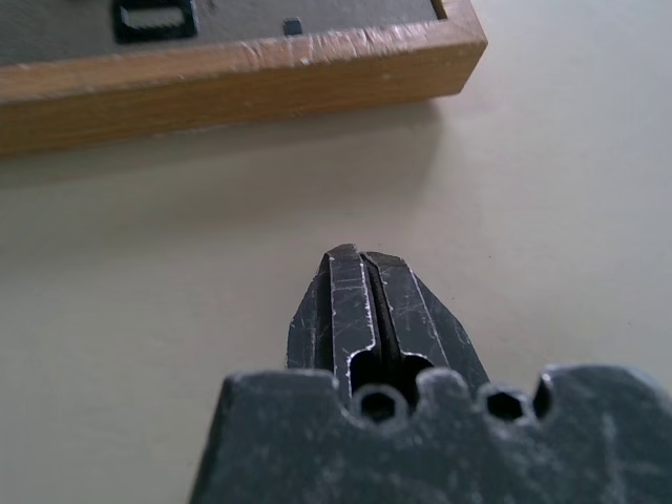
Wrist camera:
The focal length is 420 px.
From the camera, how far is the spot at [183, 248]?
Roughly 11.2 cm.

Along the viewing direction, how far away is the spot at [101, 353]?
Roughly 10.2 cm.

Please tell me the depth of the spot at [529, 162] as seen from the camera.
Roughly 13.4 cm.

